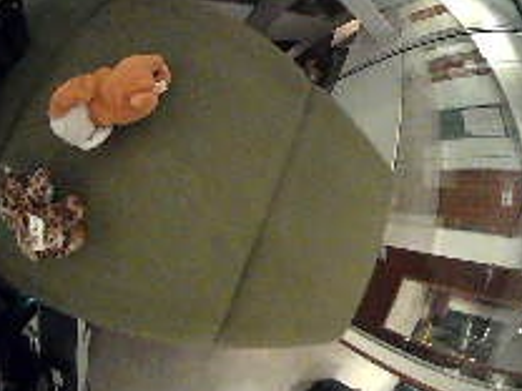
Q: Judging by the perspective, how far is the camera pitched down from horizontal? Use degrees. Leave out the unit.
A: 60
